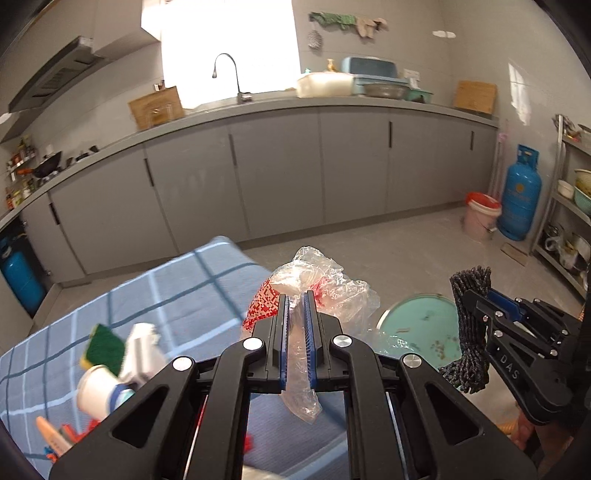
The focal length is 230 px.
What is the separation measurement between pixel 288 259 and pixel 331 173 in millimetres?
503

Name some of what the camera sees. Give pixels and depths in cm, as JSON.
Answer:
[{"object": "plastic bag", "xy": [325, 292], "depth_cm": 13.4}]

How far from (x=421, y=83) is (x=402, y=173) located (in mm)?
1098

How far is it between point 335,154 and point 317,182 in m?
0.171

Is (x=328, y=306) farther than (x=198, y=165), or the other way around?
(x=198, y=165)

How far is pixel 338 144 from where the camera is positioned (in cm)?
105.7

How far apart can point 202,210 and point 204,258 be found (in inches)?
29.77

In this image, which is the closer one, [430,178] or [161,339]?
[161,339]

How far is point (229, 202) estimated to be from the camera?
1102 mm

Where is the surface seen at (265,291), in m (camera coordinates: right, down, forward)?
(-0.017, 0.030, 0.139)

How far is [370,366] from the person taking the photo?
0.062 meters

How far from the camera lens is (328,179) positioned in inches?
45.19

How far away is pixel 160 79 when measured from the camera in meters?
1.062

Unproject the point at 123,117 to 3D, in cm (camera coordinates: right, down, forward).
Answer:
(-121.8, -89.5, 111.7)

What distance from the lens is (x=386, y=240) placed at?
1.241m

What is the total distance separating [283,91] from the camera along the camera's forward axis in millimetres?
1312

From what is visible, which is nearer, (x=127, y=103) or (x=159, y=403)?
(x=159, y=403)

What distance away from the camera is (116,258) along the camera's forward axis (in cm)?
109.5
